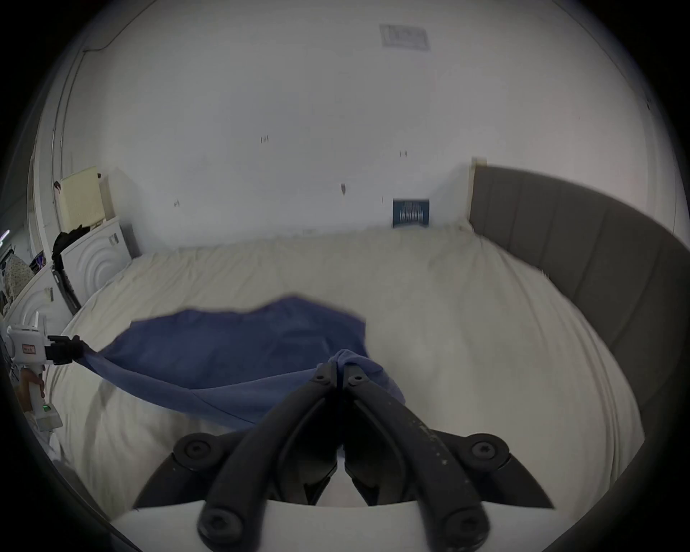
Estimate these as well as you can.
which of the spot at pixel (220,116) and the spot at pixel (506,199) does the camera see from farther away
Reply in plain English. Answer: Probably the spot at pixel (220,116).
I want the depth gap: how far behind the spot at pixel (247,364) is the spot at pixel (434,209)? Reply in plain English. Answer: 23.1 inches.
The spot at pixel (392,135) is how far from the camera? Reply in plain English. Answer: Approximately 28.4 inches.
